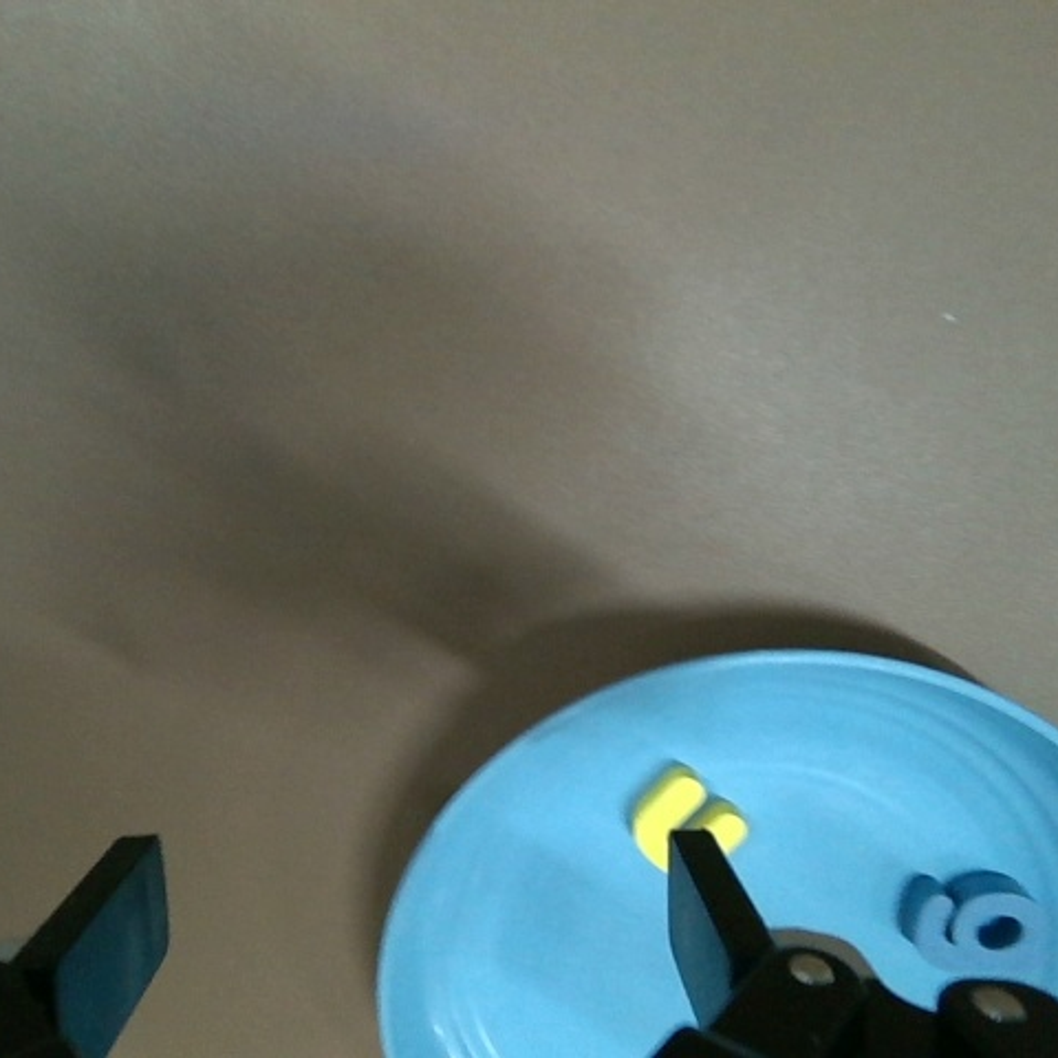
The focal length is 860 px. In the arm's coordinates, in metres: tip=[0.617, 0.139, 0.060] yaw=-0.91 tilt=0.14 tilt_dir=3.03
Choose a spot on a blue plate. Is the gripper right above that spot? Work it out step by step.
Blue plate: at (893, 783)
Going straight down, the gripper lands at: (453, 710)
Offset right in the image ≈ 0.112 m
Offset up in the image ≈ -0.015 m
Image right, in the arm's axes = (cos(yaw), sin(yaw)) = (cos(-0.91), sin(-0.91)) = (0.614, -0.790)
Image up, in the arm's axes = (-sin(yaw), cos(yaw)) = (0.790, 0.614)
Move = offset right * image right + offset up * image up = 0.112 * (0.614, -0.790) + (-0.015) * (0.790, 0.614) = (0.057, -0.098) m
New position = tip + move = (0.617, 0.139) + (0.057, -0.098) = (0.674, 0.041) m
Distance to move = sqrt(0.057^2 + (-0.098)^2) = 0.113 m
Lined up (within 0.02 m)? 0.113 >= 0.02, so no
